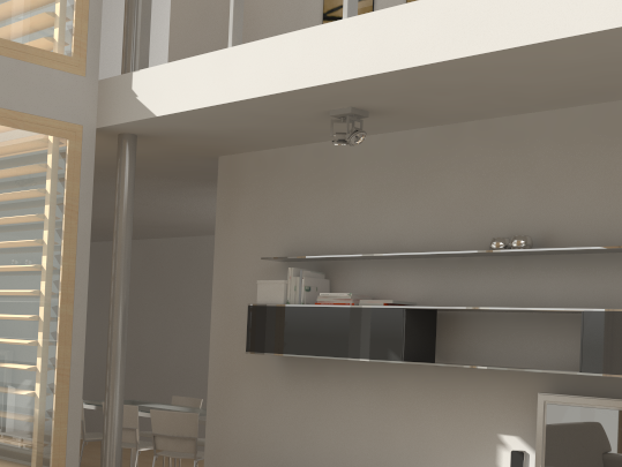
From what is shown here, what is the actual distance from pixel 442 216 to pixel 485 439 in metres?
1.26

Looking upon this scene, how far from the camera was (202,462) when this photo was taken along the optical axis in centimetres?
1144

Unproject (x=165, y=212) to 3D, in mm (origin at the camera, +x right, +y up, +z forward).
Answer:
(-1499, 217, 10516)

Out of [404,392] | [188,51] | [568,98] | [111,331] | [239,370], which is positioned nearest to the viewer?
[568,98]

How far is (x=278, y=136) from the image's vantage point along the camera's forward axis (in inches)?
252

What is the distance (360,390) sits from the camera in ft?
20.1

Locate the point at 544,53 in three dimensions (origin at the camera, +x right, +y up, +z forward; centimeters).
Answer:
(97, 75, 449)

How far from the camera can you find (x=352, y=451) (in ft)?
20.0

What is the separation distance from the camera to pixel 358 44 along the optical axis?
4971 millimetres

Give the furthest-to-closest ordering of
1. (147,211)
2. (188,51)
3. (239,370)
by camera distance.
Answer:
(147,211) → (188,51) → (239,370)

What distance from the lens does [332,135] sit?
18.6ft

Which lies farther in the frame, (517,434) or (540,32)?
(517,434)

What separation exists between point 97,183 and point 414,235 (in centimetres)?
361

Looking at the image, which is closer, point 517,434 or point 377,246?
point 517,434

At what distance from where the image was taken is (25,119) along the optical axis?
591 cm

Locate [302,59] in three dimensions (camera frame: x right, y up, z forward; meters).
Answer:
(-0.05, 0.86, 5.20)

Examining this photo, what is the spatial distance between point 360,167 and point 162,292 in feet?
24.1

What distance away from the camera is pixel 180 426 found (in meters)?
8.29

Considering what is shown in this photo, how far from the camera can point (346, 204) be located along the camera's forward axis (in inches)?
250

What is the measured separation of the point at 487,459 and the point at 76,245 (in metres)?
2.70

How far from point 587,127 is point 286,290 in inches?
77.3

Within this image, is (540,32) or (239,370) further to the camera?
(239,370)

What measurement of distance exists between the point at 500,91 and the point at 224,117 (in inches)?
62.3
